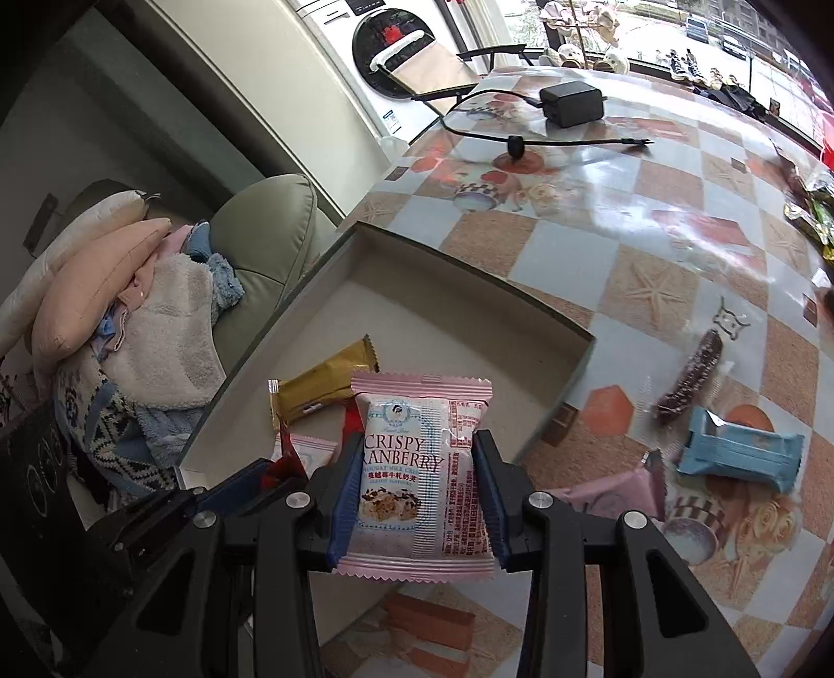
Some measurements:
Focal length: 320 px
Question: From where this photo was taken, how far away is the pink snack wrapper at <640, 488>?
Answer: about 0.122 meters

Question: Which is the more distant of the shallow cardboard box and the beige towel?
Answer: the beige towel

